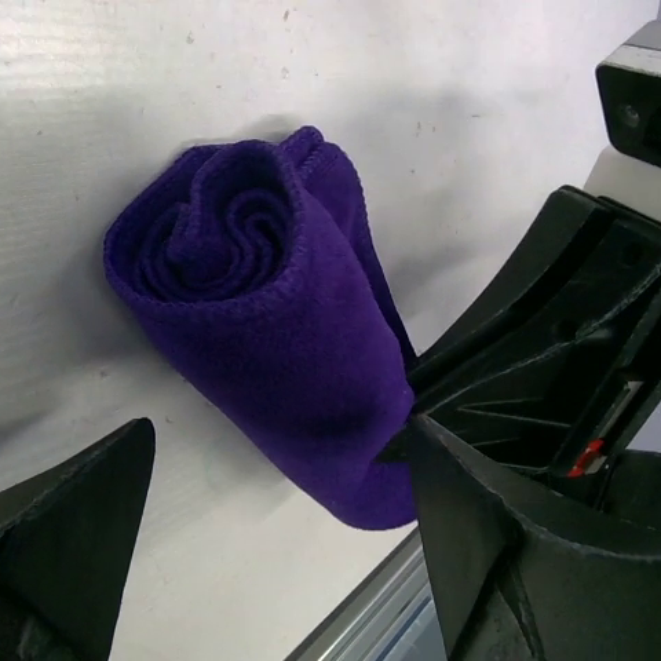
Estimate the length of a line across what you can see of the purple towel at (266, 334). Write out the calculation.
True size: about 12.3 cm
Opposite edges: (207, 146), (318, 500)
Size in pixels = sqrt((318 - 207)^2 + (500 - 146)^2) = 371 px
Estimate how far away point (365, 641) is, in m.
0.36
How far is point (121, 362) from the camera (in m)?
0.17
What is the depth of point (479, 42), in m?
0.29
